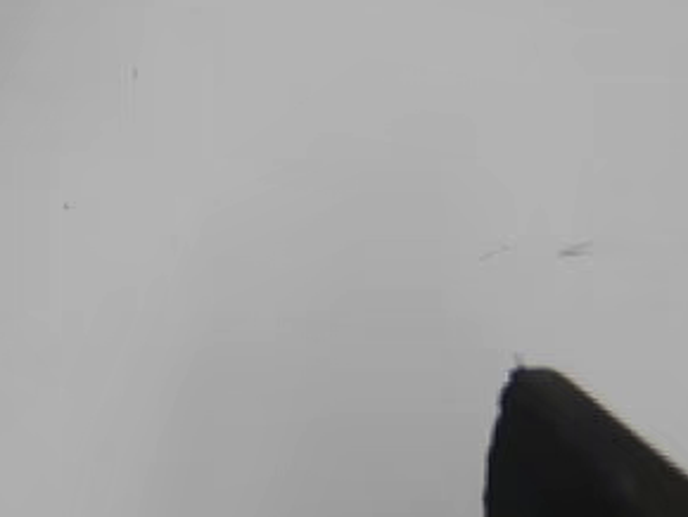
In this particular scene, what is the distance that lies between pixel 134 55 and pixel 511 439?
1.116ft

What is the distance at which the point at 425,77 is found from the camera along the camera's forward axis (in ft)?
1.44

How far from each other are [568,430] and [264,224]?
297 mm

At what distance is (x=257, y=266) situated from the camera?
0.39m

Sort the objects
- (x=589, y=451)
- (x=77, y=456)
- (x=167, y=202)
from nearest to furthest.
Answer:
(x=589, y=451) → (x=77, y=456) → (x=167, y=202)

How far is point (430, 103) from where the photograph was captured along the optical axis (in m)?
0.43

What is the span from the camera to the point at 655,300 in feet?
1.31

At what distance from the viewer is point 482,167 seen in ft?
1.38

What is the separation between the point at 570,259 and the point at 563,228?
13 millimetres

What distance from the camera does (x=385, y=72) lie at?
0.44 metres

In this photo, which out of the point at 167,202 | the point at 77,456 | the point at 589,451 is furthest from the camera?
the point at 167,202

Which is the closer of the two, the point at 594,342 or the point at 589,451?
the point at 589,451

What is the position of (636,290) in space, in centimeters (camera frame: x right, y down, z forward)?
(9.6, 1.0, 40.1)

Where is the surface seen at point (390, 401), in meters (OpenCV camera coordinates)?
(0.014, 0.045, 0.369)

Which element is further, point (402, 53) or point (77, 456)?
point (402, 53)

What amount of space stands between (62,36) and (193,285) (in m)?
0.12

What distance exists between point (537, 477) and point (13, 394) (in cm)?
27.4

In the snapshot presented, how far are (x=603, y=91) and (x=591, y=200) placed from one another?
0.05 meters

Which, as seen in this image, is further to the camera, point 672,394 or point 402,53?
point 402,53

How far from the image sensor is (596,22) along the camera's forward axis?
0.46 metres

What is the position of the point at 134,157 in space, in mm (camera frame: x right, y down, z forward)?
(-74, -36, 406)

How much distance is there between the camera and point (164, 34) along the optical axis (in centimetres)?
43.7

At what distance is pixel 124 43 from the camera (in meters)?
0.43
